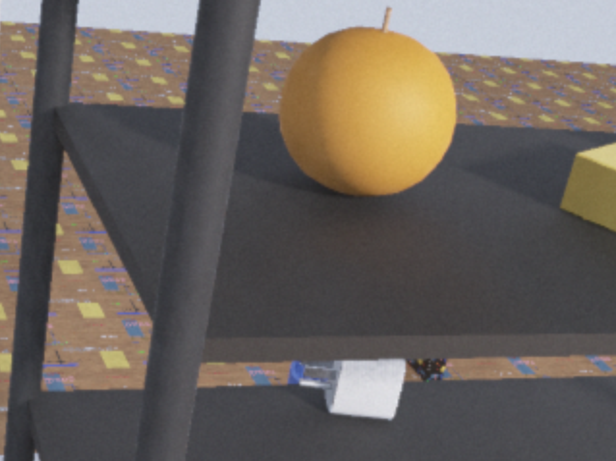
<question>What's the depth to the spot at 280,143 (cm)? Answer in a sentence.</question>
<answer>The distance from the camera to the spot at 280,143 is 57.3 centimeters.</answer>
<question>Which of the charger located at 358,384 or the spot at 385,309 is the shorter distance from the camera? Answer in a sentence.</question>
<answer>Comparing how far the charger located at 358,384 and the spot at 385,309 are from the camera, the nearer is the spot at 385,309.</answer>
<question>How far is the spot at 423,328 from where the picture was taken (cm)? Answer in a sentence.</question>
<answer>The distance between the lens and the spot at 423,328 is 41.7 centimeters.</answer>
<question>Which has more distance from the camera: the spot at 223,147 or the spot at 33,147? Answer in a sentence.</question>
<answer>Of the pair the spot at 33,147 and the spot at 223,147, the one farther out is the spot at 33,147.</answer>
